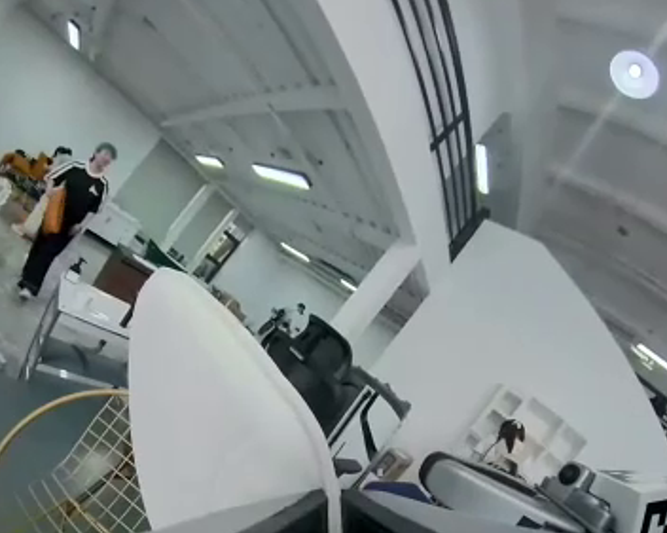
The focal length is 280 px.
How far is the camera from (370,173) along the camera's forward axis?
2.897 meters

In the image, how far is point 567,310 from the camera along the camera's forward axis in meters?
2.598

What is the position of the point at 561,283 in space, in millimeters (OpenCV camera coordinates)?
(2583, 48, 2801)

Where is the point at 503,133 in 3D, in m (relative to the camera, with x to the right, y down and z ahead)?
(2.376, -2.021, 3.832)

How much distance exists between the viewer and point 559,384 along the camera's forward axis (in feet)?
7.179

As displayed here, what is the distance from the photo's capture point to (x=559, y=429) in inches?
75.26

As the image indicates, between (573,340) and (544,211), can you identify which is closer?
(573,340)

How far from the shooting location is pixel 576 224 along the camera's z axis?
4738 millimetres

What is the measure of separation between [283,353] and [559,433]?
2641 millimetres

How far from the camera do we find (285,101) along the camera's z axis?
245.8cm

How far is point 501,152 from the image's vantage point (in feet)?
13.509

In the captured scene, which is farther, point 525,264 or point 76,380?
point 525,264

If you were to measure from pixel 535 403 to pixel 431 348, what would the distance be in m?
1.232

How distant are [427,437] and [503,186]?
4.212m

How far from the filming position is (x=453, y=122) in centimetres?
266.9

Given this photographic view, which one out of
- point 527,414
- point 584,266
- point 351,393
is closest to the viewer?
point 351,393

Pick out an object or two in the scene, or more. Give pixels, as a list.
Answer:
- cushion (211, 418)

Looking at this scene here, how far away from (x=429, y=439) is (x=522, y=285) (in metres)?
2.028
